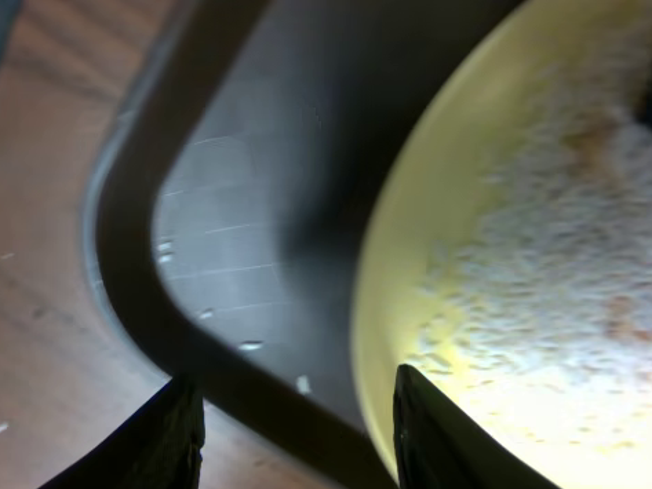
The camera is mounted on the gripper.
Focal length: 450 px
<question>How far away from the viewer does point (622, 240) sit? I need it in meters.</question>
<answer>0.12 meters</answer>
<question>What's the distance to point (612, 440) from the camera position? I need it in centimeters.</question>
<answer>14 centimeters</answer>
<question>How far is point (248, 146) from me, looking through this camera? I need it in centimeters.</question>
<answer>12 centimeters</answer>
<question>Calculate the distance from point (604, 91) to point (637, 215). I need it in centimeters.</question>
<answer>3 centimeters</answer>
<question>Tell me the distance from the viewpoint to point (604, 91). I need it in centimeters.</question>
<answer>11 centimeters</answer>
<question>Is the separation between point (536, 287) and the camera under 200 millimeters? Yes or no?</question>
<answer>yes</answer>
